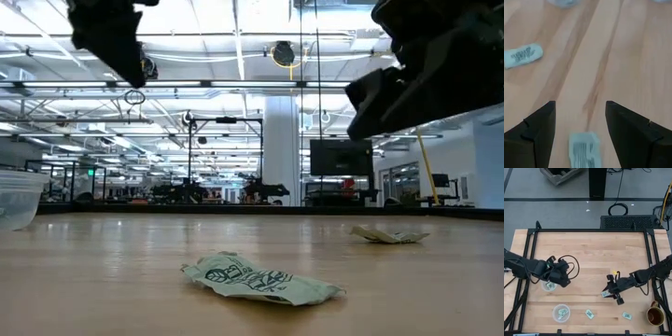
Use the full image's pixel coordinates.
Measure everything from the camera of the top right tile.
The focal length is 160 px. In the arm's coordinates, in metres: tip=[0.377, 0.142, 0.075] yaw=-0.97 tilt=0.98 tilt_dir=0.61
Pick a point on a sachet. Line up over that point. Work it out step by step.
Sachet: at (582, 149)
Where the gripper would land: (575, 138)
Offset right in the picture ≈ 0.007 m
Offset up in the picture ≈ -0.012 m
Picture right, in the arm's axes = (cos(yaw), sin(yaw)) = (cos(-0.97), sin(-0.97)) = (0.565, -0.825)
Picture up, in the arm's axes = (-sin(yaw), cos(yaw)) = (0.825, 0.565)
Move = offset right × picture right + offset up × picture up = 0.007 × (0.565, -0.825) + (-0.012) × (0.825, 0.565) = (-0.006, -0.013) m
New position = tip + move = (0.377, 0.142) + (-0.006, -0.013) = (0.371, 0.129) m
Length of the move = √((-0.006)² + (-0.013)²) = 0.014 m
Lined up before moving (within 0.02 m)? 0.014 < 0.02, so yes
